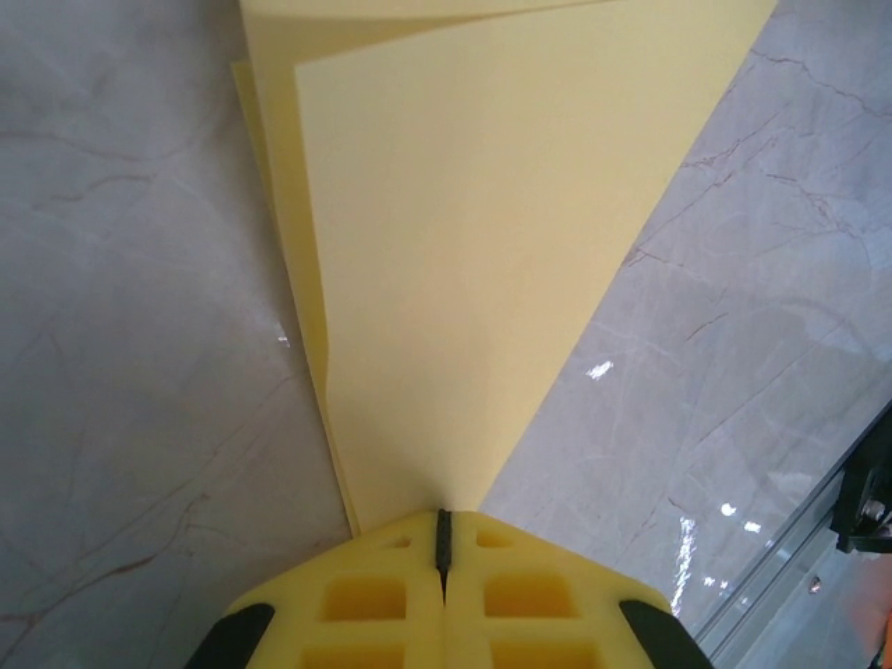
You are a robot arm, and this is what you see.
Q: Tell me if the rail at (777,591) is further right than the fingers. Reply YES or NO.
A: YES.
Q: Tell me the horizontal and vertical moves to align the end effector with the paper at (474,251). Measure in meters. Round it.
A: 0.00 to the right, then 0.05 up
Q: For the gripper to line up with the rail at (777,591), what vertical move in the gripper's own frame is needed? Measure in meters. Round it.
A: 0.15 down
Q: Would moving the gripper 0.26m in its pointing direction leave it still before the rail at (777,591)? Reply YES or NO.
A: NO.
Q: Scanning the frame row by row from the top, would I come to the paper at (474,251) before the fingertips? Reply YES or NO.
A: YES.
